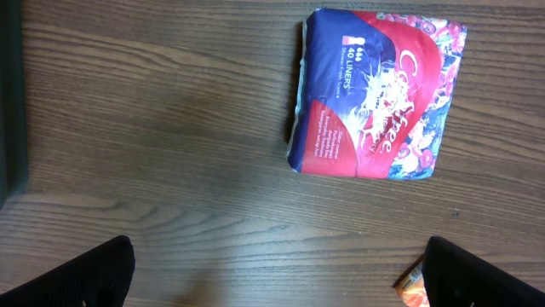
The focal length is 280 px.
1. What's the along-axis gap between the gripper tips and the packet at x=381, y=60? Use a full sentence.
The approach depth from the fingertips to the packet at x=381, y=60 is about 15 centimeters.
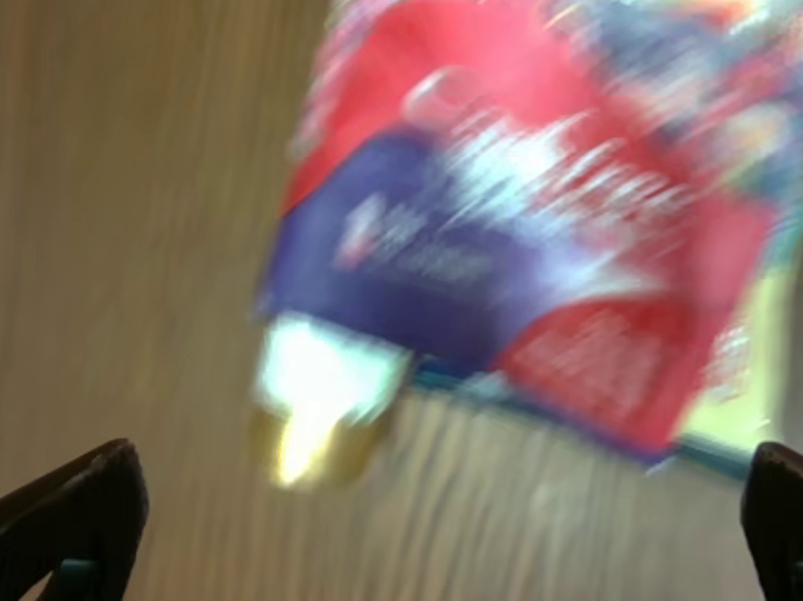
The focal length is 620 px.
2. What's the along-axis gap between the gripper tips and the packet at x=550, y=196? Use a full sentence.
The approach depth from the fingertips to the packet at x=550, y=196 is about 9 centimeters.
